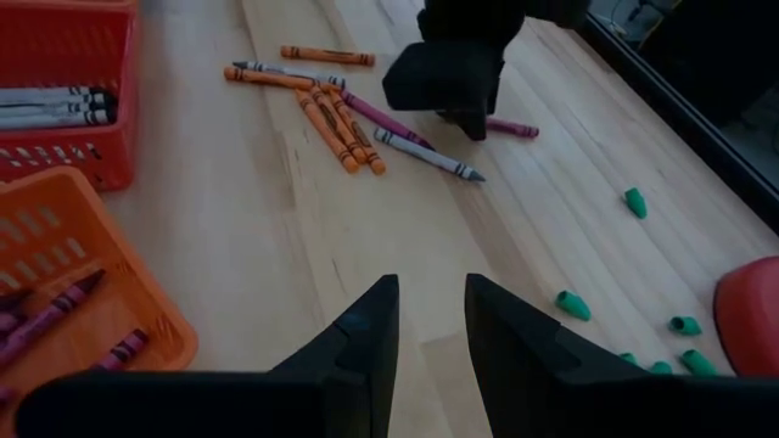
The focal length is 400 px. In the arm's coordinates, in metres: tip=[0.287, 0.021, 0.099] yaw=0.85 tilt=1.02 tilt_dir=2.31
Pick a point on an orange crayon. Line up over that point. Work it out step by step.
Orange crayon: pixel (309, 107)
Where the gripper would land: (372, 392)
Gap right in the picture ≈ -0.059 m
Gap up in the picture ≈ 0.201 m
Picture right, in the arm's axes = (cos(yaw), sin(yaw)) = (cos(0.85), sin(0.85)) = (0.660, 0.751)
Picture up, in the arm's axes = (-sin(yaw), cos(yaw)) = (-0.751, 0.660)
Move = gap right × picture right + gap up × picture up = -0.059 × (0.660, 0.751) + 0.201 × (-0.751, 0.660) = (-0.190, 0.088) m
New position = tip + move = (0.287, 0.021) + (-0.190, 0.088) = (0.097, 0.109) m
Length of the move = √((-0.190)² + 0.088²) = 0.209 m
Lined up before moving (within 0.02 m)? 0.209 ≥ 0.02, so no
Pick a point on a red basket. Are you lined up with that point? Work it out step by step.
Red basket: pixel (68, 44)
Where the gripper would land: (372, 392)
Gap right in the picture ≈ -0.210 m
Gap up in the picture ≈ 0.189 m
Picture right, in the arm's axes = (cos(yaw), sin(yaw)) = (cos(0.85), sin(0.85)) = (0.660, 0.751)
Picture up, in the arm's axes = (-sin(yaw), cos(yaw)) = (-0.751, 0.660)
Move = gap right × picture right + gap up × picture up = -0.210 × (0.660, 0.751) + 0.189 × (-0.751, 0.660) = (-0.281, -0.033) m
New position = tip + move = (0.287, 0.021) + (-0.281, -0.033) = (0.006, -0.012) m
Length of the move = √((-0.281)² + (-0.033)²) = 0.283 m
Lined up (within 0.02 m)? 0.283 ≥ 0.02, so no
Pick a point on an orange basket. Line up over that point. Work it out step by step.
Orange basket: pixel (63, 241)
Where the gripper would land: (372, 392)
Gap right in the picture ≈ -0.159 m
Gap up in the picture ≈ 0.055 m
Picture right, in the arm's axes = (cos(yaw), sin(yaw)) = (cos(0.85), sin(0.85)) = (0.660, 0.751)
Picture up, in the arm's axes = (-sin(yaw), cos(yaw)) = (-0.751, 0.660)
Move = gap right × picture right + gap up × picture up = -0.159 × (0.660, 0.751) + 0.055 × (-0.751, 0.660) = (-0.146, -0.083) m
New position = tip + move = (0.287, 0.021) + (-0.146, -0.083) = (0.141, -0.062) m
Length of the move = √((-0.146)² + (-0.083)²) = 0.168 m
Lined up before moving (within 0.02 m)? 0.168 ≥ 0.02, so no
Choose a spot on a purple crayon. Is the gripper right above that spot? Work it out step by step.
Purple crayon: pixel (356, 102)
Where the gripper would land: (372, 392)
Gap right in the picture ≈ -0.023 m
Gap up in the picture ≈ 0.218 m
Picture right, in the arm's axes = (cos(yaw), sin(yaw)) = (cos(0.85), sin(0.85)) = (0.660, 0.751)
Picture up, in the arm's axes = (-sin(yaw), cos(yaw)) = (-0.751, 0.660)
Move = gap right × picture right + gap up × picture up = -0.023 × (0.660, 0.751) + 0.218 × (-0.751, 0.660) = (-0.179, 0.127) m
New position = tip + move = (0.287, 0.021) + (-0.179, 0.127) = (0.108, 0.148) m
Length of the move = √((-0.179)² + 0.127²) = 0.219 m
Lined up (within 0.02 m)? 0.219 ≥ 0.02, so no
